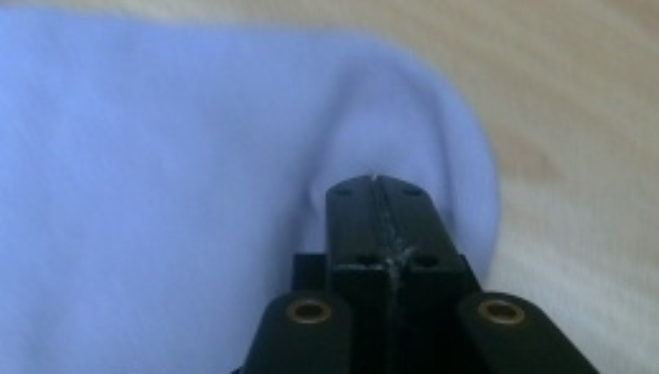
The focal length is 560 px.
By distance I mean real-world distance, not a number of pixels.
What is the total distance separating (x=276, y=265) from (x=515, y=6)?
0.299 feet

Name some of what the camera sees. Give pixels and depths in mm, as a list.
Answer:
- held sock (97, 202): 115 mm

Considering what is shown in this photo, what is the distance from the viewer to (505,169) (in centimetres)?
12.9

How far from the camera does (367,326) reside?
7.6 centimetres

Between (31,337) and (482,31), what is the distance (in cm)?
12.3

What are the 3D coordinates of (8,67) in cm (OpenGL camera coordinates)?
(-7.2, 2.7, -12.3)

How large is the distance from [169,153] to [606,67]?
0.110 meters

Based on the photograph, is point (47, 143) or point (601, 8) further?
point (601, 8)

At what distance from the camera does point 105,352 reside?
0.107 meters

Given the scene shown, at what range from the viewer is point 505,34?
141 mm

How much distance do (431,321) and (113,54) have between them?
9.5 cm

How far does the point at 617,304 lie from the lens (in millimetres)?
122

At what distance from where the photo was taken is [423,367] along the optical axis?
0.076 meters

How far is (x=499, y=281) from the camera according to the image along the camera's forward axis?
12.1 centimetres

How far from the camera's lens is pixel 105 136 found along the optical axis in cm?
12.0

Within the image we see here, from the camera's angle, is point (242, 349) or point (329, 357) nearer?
point (329, 357)

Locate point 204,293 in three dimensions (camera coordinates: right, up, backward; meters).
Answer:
(-0.026, -0.022, -0.112)

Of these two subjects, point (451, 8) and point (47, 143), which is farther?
point (451, 8)
